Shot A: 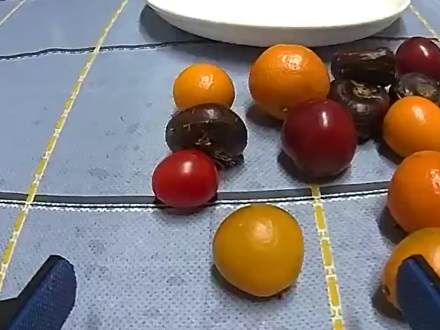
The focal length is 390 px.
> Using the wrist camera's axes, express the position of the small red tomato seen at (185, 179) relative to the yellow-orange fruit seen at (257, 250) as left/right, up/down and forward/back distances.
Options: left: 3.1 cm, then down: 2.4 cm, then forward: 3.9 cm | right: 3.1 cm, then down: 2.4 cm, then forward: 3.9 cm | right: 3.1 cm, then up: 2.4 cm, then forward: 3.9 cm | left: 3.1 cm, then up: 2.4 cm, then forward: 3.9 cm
left: 3.1 cm, then up: 2.4 cm, then forward: 3.9 cm
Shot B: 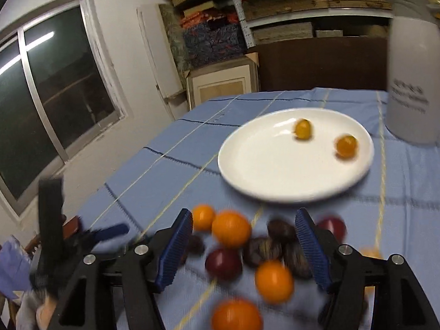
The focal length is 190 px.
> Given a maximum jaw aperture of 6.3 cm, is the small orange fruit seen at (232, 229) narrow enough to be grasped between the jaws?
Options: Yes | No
Yes
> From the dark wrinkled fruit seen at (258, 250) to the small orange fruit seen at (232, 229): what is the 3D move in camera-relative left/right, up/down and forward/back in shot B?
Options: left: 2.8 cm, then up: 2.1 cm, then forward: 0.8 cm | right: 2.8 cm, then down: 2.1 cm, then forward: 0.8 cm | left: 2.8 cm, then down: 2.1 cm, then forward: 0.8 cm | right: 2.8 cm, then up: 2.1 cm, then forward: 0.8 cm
left: 2.8 cm, then up: 2.1 cm, then forward: 0.8 cm
